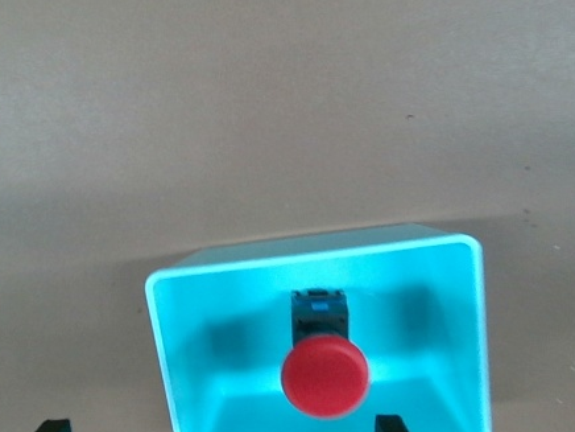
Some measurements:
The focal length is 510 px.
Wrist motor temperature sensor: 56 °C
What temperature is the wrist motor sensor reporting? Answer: 56 °C
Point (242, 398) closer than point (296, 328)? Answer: No
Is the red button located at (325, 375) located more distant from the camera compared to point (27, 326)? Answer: No
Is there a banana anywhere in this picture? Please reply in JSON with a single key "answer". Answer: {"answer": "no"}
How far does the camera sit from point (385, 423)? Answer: 14 centimetres
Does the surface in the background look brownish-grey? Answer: Yes, it does.
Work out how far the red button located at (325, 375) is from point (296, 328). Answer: 3 centimetres
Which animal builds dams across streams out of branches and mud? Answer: The beaver
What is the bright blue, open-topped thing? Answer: It is a plastic bin.
